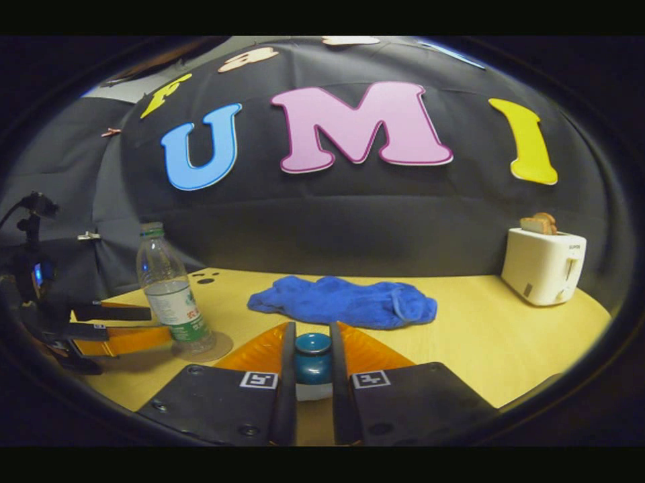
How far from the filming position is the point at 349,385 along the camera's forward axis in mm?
61

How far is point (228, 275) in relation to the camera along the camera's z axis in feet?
1.82

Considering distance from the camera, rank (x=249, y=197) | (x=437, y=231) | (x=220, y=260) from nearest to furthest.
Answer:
(x=437, y=231) < (x=249, y=197) < (x=220, y=260)

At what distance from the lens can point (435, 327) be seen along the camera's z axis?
244mm

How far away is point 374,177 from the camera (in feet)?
1.28

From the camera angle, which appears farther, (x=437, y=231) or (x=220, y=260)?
(x=220, y=260)

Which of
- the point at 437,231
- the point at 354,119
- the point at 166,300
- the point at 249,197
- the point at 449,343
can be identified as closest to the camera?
the point at 166,300

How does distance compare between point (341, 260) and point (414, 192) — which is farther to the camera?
point (341, 260)

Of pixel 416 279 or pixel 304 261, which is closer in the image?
pixel 416 279

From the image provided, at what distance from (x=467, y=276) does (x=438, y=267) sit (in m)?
0.10

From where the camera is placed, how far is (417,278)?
1.479 ft

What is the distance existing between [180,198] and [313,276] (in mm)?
520

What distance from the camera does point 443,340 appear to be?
206mm

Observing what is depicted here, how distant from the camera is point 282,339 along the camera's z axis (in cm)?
10.7

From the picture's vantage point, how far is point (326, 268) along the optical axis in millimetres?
506

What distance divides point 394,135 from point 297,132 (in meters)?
0.21

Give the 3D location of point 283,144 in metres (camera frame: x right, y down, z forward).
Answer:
(-0.084, -0.251, 0.400)

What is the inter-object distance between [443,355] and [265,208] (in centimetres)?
49.1

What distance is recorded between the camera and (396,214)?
409 mm

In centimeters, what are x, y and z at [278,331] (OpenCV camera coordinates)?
(-2.9, 6.7, 12.0)

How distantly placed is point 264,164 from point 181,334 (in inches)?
16.68

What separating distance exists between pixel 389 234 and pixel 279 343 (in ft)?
1.25

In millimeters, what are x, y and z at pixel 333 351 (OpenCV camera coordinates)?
(7, 67, 94)
